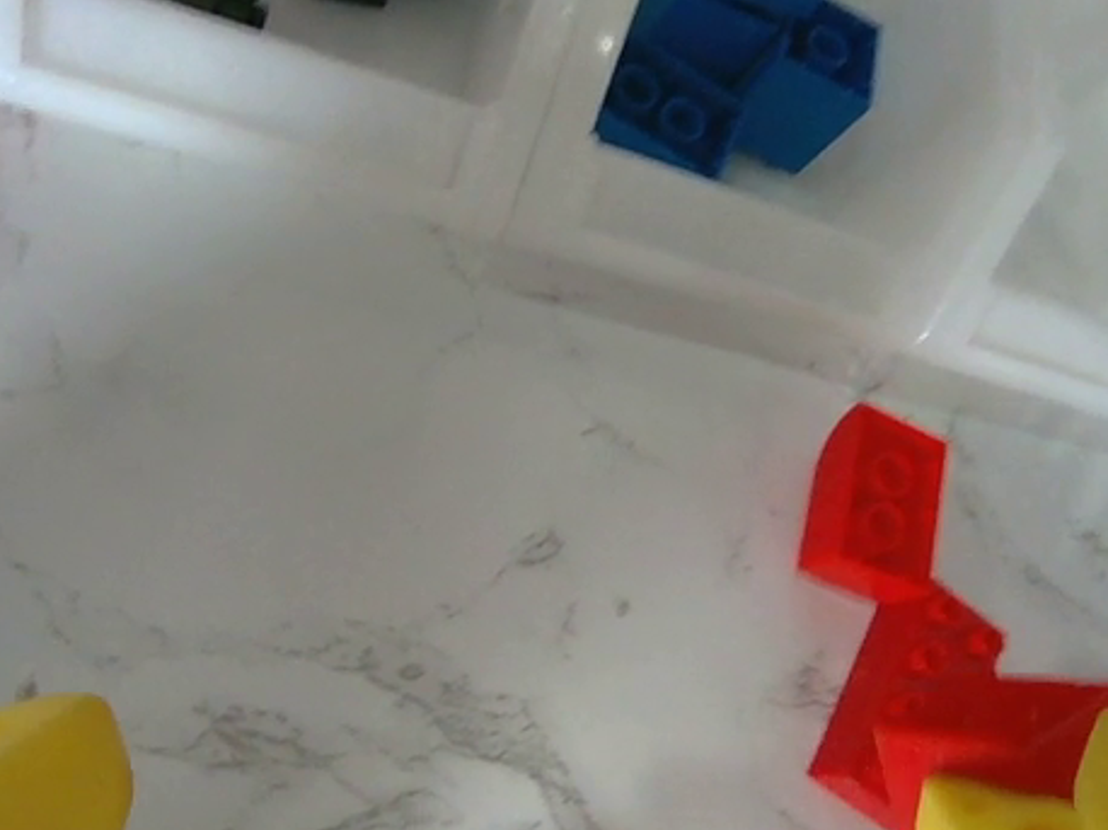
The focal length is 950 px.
<question>Edge to edge, how wide is the stray red lego at pixel column 872, row 521 (m)? Reply in plain English.</question>
<answer>I'd put it at 0.036m.</answer>
<question>Estimate the actual length of the stray red lego at pixel column 872, row 521. Measure in m. Reply in plain English.</question>
<answer>Around 0.051m long.</answer>
